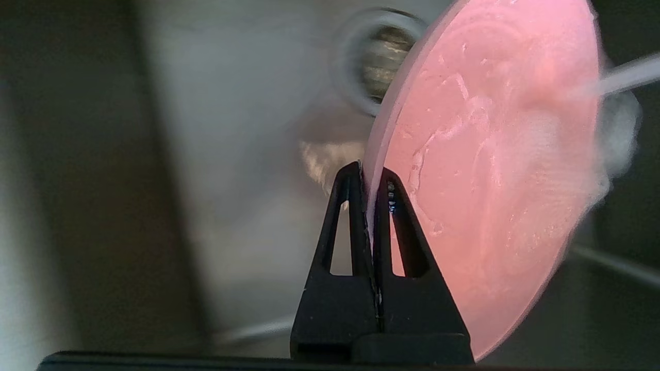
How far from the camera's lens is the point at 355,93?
37.7 cm

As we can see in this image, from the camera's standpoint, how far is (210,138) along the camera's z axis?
1.123ft

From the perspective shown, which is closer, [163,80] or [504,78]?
[504,78]

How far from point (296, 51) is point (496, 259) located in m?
0.280

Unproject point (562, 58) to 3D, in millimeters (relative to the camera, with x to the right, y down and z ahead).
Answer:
(123, -68, 178)

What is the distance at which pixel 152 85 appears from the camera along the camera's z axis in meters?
0.319

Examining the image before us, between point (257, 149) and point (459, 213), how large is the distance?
23.5cm

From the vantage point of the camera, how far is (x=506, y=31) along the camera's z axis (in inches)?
6.25

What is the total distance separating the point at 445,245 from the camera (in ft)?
0.589

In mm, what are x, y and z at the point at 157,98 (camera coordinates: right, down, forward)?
(-168, -85, 322)

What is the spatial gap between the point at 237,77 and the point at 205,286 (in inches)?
8.69

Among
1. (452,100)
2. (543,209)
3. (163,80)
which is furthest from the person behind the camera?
(163,80)

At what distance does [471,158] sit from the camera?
173 millimetres

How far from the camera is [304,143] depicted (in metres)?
0.367

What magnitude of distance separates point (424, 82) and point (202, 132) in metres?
0.261

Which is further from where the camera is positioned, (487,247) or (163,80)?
(163,80)

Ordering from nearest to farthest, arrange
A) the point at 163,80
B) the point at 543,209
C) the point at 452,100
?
the point at 452,100
the point at 543,209
the point at 163,80

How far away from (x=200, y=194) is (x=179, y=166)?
0.113ft

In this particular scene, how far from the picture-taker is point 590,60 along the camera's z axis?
0.182 meters

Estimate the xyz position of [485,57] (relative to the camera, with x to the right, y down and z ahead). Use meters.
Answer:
(0.072, -0.061, 0.158)

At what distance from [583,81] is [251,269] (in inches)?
12.80

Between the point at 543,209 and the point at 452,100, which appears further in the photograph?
the point at 543,209

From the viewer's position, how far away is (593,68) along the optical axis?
0.604ft
